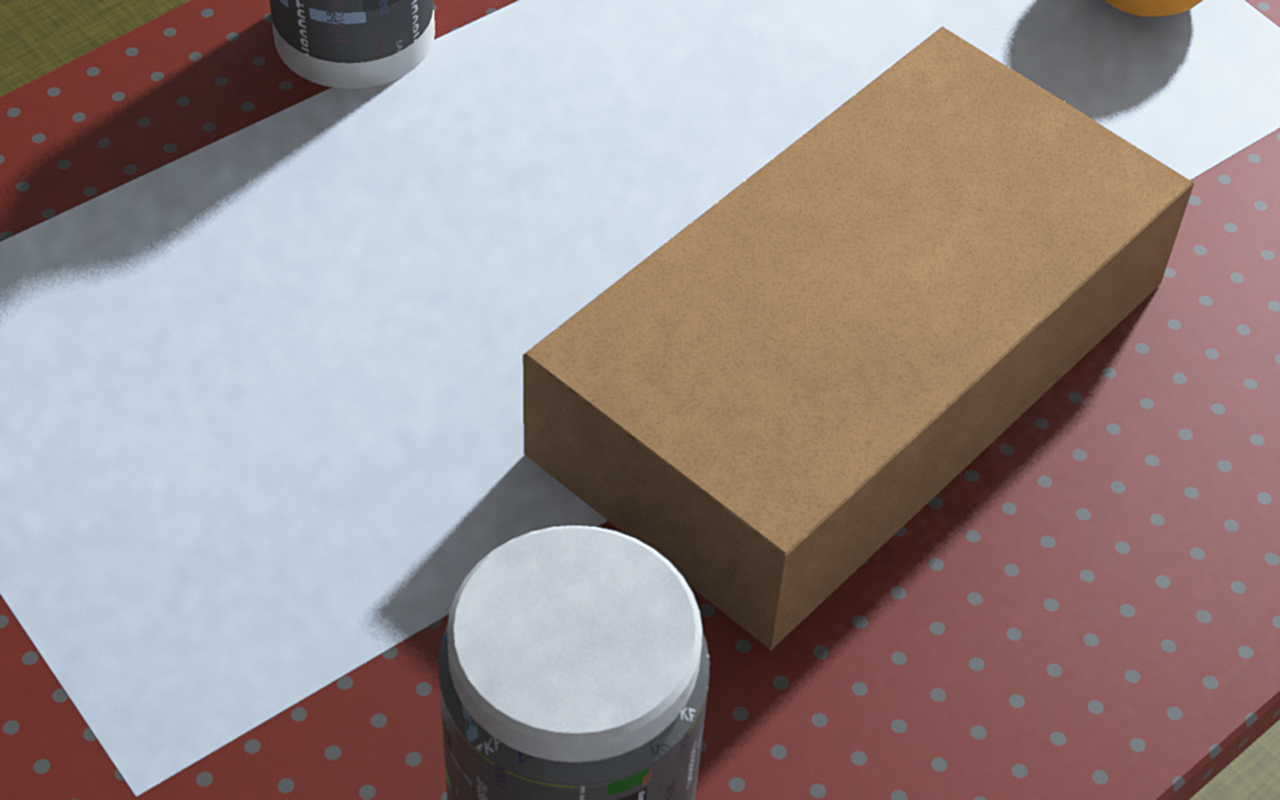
The box located at (849, 328) is at a depth of 81 centimeters.
Of pixel (427, 259) and the jar located at (573, 673), the one farther from the camera is pixel (427, 259).
Pixel (644, 399) appears at a camera distance of 79 centimeters.
Relative to the camera, pixel (432, 752) sits at a depth of 77 centimeters.
The vector from the jar located at (573, 673) to pixel (1167, 426) has a length of 32 centimeters.
From the lens, pixel (720, 362) is about 80 centimeters away.
The distance of the box located at (849, 328) from pixel (427, 259) is about 19 centimeters.
A straight line from pixel (881, 270) to pixel (1279, 385) would be 17 centimeters long.
